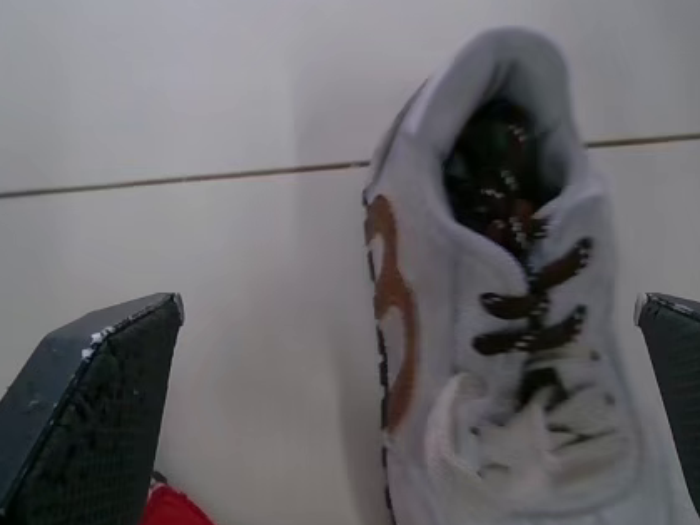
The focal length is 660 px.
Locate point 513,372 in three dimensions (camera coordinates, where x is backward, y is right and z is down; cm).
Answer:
(-15.8, 3.9, 2.6)

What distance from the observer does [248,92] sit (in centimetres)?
22.6

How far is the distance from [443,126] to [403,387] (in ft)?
0.225

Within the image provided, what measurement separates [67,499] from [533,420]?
0.395 ft

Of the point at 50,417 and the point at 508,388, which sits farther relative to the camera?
the point at 508,388

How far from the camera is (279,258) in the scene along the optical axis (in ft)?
0.686

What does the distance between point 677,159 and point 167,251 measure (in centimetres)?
16.6

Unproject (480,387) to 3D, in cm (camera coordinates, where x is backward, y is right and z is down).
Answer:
(-16.0, 3.2, 3.0)

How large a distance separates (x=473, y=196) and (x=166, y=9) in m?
0.141

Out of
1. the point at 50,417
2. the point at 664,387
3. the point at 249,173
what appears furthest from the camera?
the point at 249,173

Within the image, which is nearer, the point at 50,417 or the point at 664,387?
the point at 50,417

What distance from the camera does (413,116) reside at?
0.564 ft

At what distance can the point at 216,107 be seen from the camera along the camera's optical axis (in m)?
0.225

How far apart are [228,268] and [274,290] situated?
1.7 cm

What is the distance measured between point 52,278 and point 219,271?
0.178 feet

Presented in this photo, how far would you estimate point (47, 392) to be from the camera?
6.7 cm

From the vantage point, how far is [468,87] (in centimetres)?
16.9

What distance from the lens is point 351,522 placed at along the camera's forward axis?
185 millimetres

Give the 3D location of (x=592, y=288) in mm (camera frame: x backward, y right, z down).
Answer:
(-154, 57, 6)

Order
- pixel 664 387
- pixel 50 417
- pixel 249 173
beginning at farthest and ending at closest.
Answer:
pixel 249 173
pixel 664 387
pixel 50 417

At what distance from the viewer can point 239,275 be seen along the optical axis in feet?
0.683

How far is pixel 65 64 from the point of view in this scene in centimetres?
23.3

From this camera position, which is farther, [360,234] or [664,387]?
[360,234]
